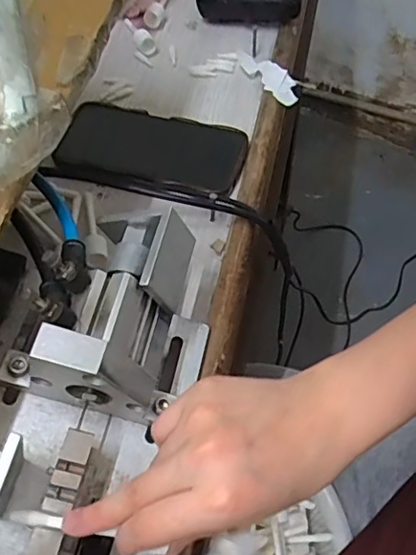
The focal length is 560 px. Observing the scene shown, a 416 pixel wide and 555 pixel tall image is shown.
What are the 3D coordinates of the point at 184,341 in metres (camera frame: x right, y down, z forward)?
(-0.017, 0.046, 0.399)

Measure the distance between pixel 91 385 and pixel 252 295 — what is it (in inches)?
26.41

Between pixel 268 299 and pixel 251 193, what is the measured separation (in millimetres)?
508

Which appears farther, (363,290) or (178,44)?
(363,290)

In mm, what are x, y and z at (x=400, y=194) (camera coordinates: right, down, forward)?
(525, -224, 1504)

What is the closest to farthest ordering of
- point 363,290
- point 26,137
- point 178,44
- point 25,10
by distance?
point 26,137 < point 25,10 < point 178,44 < point 363,290

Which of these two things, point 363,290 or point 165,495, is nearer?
point 165,495

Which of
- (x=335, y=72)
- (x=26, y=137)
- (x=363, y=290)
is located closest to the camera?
(x=26, y=137)

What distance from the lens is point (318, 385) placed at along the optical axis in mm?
285

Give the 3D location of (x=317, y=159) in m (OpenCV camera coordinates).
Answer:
(0.327, -0.350, 1.667)

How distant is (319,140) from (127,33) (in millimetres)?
1155

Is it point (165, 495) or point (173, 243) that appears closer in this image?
point (165, 495)

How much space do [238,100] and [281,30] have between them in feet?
0.36

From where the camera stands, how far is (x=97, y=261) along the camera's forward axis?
45.2cm

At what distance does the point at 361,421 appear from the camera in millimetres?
274

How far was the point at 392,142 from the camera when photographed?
1598mm

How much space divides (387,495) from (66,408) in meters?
0.30

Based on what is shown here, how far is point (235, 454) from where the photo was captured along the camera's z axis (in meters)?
0.25

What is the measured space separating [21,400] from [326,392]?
189 mm

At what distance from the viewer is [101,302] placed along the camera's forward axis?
32.9 centimetres

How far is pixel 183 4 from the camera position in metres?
0.66

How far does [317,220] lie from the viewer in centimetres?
140.4

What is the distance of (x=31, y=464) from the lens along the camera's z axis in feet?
1.09
